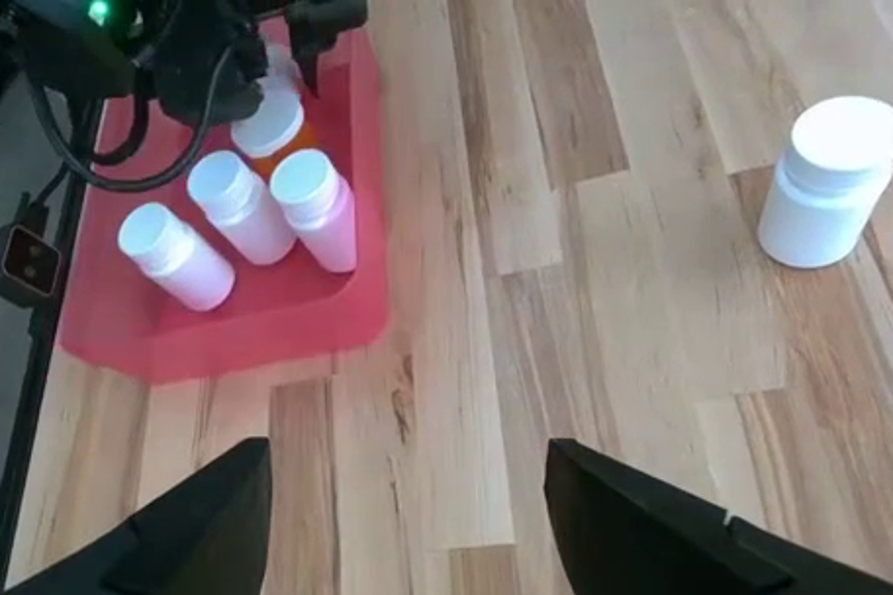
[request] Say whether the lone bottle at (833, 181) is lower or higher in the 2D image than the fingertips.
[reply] Higher
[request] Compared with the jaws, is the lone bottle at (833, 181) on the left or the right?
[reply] Right
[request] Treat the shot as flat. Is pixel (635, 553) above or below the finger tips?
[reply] Below
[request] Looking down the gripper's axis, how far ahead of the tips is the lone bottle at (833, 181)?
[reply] 15.6 cm
